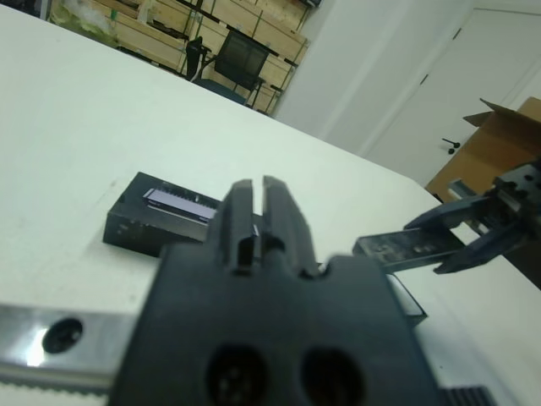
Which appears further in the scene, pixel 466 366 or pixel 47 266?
pixel 466 366

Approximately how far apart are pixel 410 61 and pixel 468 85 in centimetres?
66.1

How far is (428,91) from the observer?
8.017 ft

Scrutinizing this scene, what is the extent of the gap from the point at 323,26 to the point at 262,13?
583 mm

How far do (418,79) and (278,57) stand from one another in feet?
4.980

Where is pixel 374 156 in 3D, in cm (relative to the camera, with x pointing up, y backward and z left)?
(53.9, -284.2, -134.8)

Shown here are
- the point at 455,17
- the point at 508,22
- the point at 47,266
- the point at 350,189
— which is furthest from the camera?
the point at 455,17

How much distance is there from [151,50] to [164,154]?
8.260 ft

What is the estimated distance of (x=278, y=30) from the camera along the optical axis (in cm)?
233.2

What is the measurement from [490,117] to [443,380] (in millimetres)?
2408

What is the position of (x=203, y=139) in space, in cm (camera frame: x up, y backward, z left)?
(9.1, -35.4, 7.4)

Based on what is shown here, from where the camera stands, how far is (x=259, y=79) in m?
2.539

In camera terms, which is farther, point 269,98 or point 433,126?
point 269,98

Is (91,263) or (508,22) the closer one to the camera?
(91,263)

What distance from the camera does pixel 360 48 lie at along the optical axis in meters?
2.442

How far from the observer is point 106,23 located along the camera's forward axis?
1.889m

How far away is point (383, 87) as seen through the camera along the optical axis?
2.647m

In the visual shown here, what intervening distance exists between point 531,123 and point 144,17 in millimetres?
3028

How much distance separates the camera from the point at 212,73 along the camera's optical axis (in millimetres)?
2405

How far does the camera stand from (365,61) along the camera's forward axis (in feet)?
8.236

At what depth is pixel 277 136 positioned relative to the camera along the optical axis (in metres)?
0.548

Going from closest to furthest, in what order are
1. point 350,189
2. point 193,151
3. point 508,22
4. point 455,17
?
point 193,151, point 350,189, point 508,22, point 455,17

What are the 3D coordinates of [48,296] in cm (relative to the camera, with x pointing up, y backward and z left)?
(-4.5, -11.9, 10.0)
